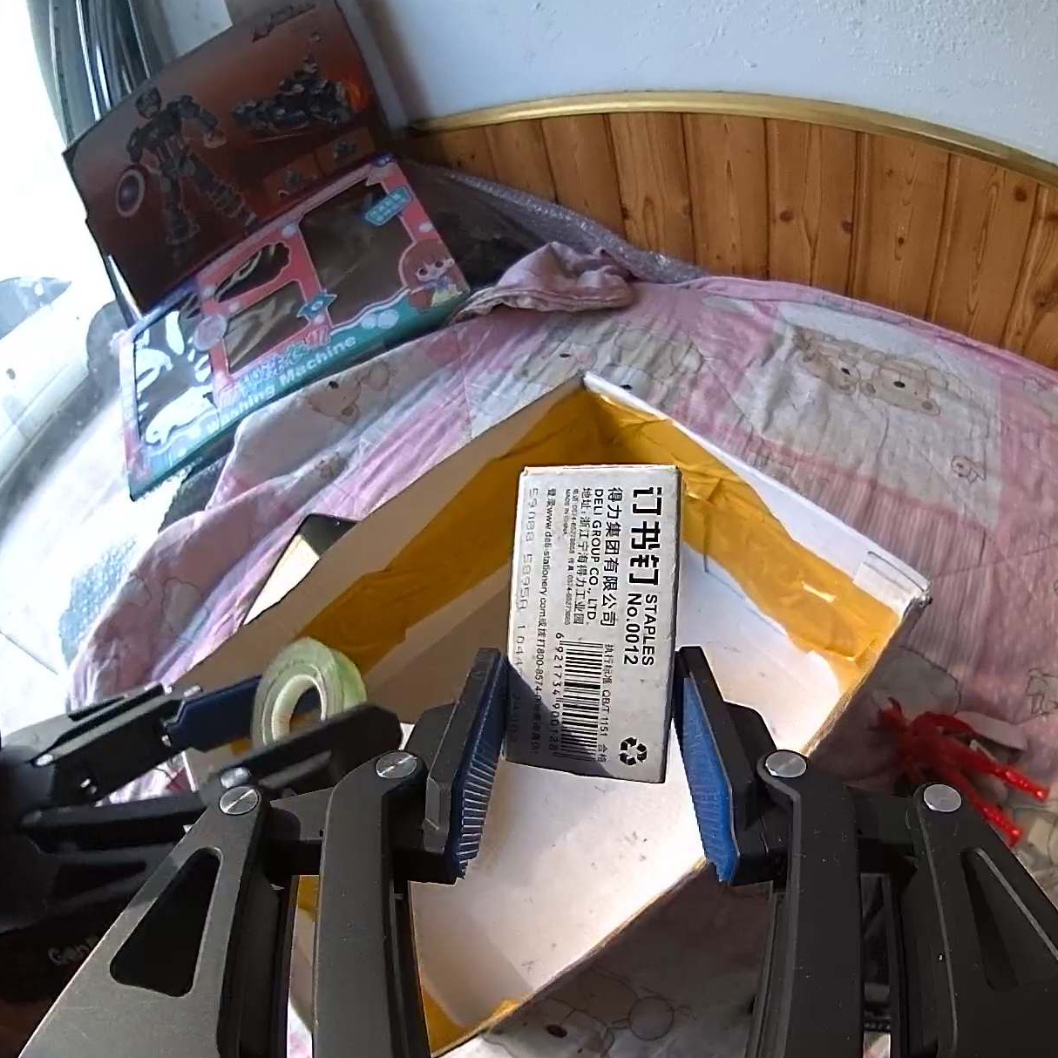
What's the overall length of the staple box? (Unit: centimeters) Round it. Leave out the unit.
7
